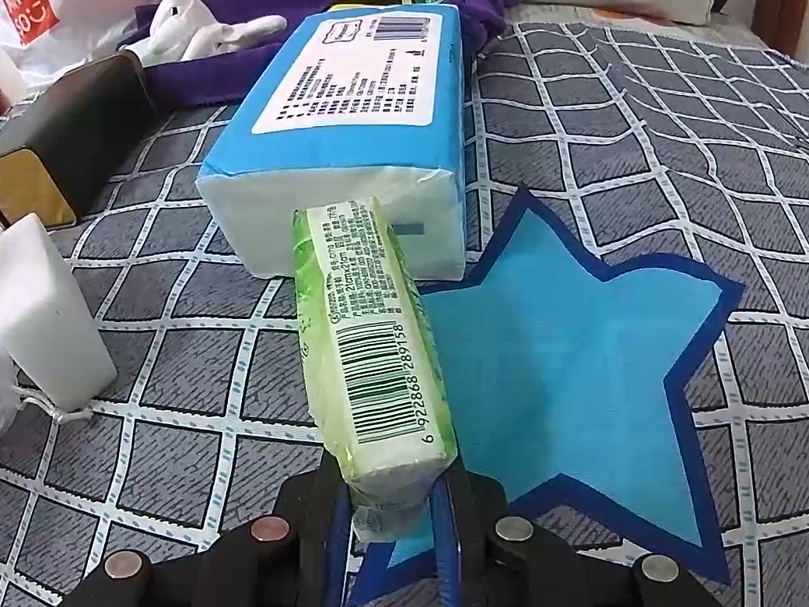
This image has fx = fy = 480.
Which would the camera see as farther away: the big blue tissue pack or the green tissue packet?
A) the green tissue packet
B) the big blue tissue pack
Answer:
B)
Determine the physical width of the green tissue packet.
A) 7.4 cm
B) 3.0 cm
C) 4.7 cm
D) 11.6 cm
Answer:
B)
